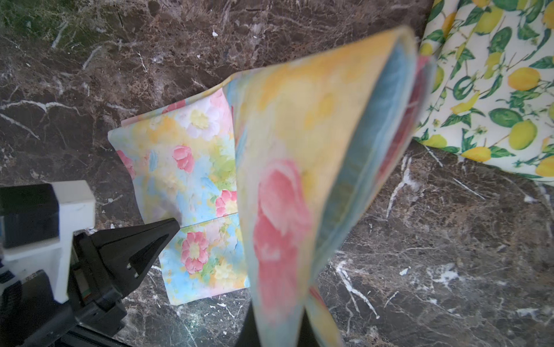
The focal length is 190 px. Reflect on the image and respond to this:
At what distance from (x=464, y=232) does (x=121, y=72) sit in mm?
464

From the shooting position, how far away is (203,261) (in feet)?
0.852

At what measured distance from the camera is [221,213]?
24.8 centimetres

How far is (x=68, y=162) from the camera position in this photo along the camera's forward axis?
0.291 meters

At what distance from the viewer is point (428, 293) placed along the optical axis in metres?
0.236

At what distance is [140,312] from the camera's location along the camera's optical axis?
12.21 inches

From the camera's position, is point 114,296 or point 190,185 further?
point 190,185

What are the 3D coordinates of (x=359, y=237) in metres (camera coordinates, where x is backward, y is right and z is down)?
(-0.239, 0.101, 0.075)

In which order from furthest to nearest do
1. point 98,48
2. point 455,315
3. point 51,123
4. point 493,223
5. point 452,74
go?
1. point 51,123
2. point 98,48
3. point 455,315
4. point 493,223
5. point 452,74

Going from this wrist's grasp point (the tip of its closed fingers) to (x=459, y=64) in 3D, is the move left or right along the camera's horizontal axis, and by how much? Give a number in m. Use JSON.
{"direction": "right", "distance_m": 0.161}

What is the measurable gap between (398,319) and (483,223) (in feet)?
0.482

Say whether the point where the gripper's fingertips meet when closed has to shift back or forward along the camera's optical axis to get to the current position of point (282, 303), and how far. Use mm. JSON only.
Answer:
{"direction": "back", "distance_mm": 23}

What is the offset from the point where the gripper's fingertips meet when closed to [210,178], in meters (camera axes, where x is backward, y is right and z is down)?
(-0.148, -0.083, -0.043)

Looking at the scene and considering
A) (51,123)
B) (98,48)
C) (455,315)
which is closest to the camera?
(455,315)

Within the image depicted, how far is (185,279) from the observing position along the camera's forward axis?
269mm

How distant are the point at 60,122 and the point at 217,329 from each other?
36.8 centimetres

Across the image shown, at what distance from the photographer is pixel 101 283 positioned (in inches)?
6.72

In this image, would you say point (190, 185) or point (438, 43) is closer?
point (438, 43)

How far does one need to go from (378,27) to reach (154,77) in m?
0.273

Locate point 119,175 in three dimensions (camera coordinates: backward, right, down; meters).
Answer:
(-0.280, -0.229, 0.005)

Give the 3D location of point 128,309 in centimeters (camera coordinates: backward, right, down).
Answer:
(-31.3, -24.2, 20.8)

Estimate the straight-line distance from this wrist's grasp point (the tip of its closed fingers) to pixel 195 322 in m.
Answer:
0.289

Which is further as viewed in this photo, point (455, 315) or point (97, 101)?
point (97, 101)

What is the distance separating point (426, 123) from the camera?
0.598 feet

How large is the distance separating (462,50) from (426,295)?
9.86 inches

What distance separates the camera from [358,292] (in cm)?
24.9

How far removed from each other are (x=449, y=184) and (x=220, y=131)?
26.8 centimetres
